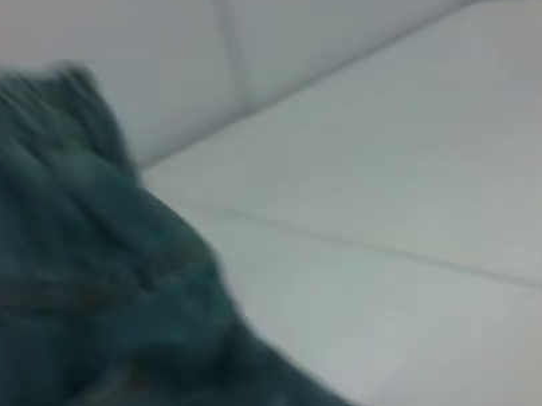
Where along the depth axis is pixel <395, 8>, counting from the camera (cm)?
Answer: I'd say 100.3 cm.
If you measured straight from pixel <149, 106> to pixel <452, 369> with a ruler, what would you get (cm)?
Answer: 52.8 cm
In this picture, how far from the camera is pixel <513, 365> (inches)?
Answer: Roughly 15.5 in.
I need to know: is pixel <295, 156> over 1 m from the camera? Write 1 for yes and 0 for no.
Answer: 0
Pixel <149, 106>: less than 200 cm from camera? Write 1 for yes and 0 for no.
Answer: 1
